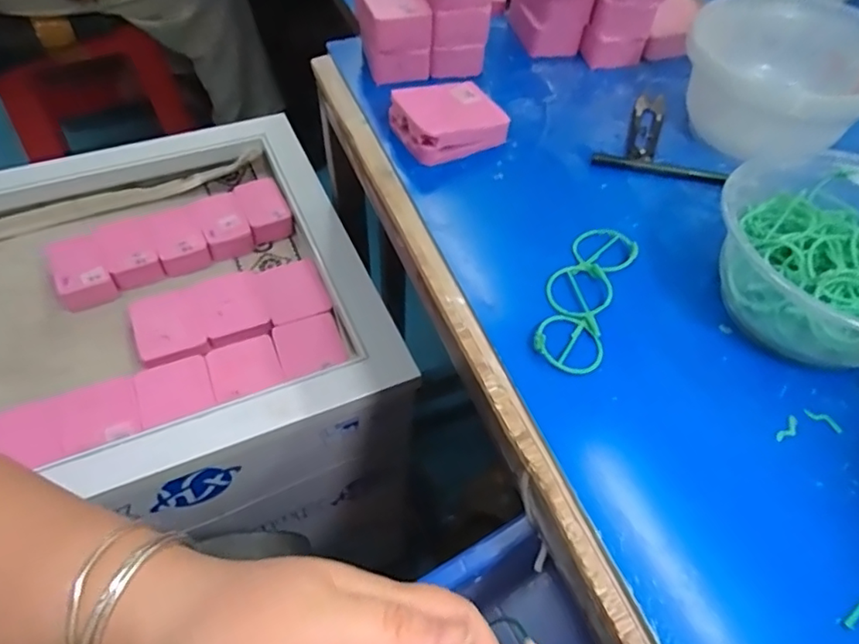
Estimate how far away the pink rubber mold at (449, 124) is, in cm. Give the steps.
Opposite edges: (389, 123), (510, 123)
Physical span ≈ 8.7 cm
Apparent span = 510 - 389 = 121 px
Focal length ≈ 570 px
Distance from the camera = focal length * physical span / apparent span = 570 * 8.7 / 121 = 41.0 cm
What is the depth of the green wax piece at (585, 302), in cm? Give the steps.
Opposite edges: (606, 229), (558, 370)
Physical span ≈ 8.5 cm
Apparent span = sqrt((606 - 558)^2 + (370 - 229)^2) = 149 px
Distance from the camera = focal length * physical span / apparent span = 570 * 8.5 / 149 = 32.5 cm
